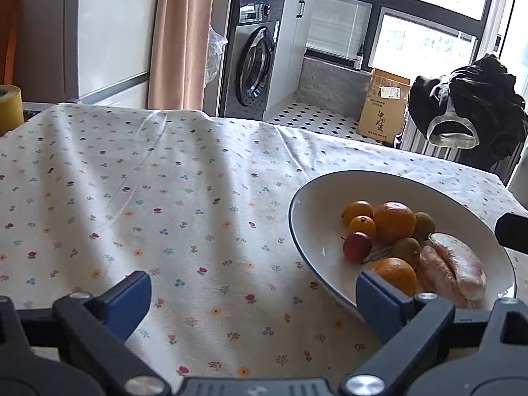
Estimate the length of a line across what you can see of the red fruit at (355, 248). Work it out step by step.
Real span: about 2.6 cm
Edges: (349, 261), (363, 233)
Apparent span = sqrt((363 - 349)^2 + (261 - 233)^2) = 31 px
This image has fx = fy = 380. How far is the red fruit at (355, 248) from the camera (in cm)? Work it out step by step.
Depth = focal length * real span / apparent span = 380 * 2.6 / 31 = 31.9 cm
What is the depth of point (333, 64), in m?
2.71
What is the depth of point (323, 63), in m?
2.72
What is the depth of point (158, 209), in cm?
33.2
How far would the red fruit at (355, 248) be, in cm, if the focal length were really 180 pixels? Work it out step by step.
Depth = focal length * real span / apparent span = 180 * 2.6 / 31 = 15.1 cm
